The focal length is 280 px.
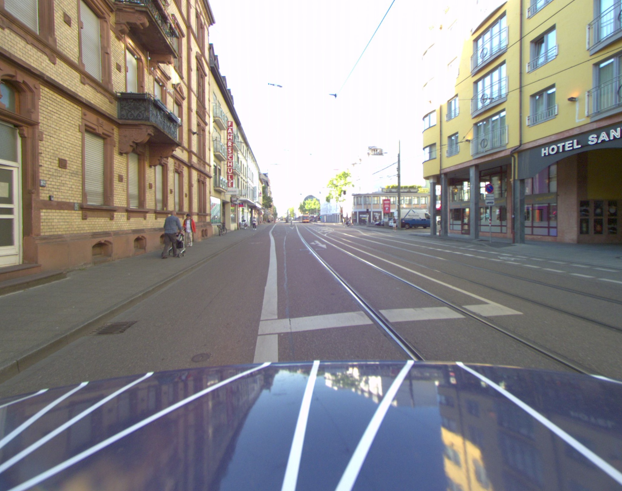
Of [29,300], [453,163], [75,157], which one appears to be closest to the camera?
[29,300]

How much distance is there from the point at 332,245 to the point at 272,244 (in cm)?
400

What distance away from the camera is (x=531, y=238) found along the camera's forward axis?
17.0 m

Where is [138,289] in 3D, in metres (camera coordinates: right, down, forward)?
(-4.02, 0.99, 6.68)

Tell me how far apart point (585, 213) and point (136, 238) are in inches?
838

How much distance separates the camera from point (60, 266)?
6.93 metres

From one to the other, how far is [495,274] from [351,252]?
6.22m

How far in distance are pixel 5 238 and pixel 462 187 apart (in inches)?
1040

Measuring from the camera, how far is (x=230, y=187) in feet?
87.4

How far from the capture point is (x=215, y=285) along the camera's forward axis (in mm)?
7468

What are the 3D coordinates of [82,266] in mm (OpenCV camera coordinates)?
(-6133, 539, 7683)

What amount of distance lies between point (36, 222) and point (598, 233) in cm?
2285

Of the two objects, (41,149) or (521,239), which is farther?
(521,239)

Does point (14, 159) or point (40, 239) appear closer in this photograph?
point (14, 159)

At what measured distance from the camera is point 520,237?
14668mm

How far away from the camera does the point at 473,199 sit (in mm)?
18039

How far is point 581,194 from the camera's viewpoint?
1411 centimetres

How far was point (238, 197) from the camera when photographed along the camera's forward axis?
31707mm

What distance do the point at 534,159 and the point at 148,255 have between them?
18.5m

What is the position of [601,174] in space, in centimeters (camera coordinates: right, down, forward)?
(1539, -381, 1409)

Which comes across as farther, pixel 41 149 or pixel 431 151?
pixel 431 151

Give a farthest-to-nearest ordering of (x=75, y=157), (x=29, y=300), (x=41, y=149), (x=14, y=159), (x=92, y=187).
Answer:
(x=92, y=187) > (x=75, y=157) > (x=41, y=149) > (x=14, y=159) > (x=29, y=300)

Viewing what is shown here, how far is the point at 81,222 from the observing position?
25.2 feet
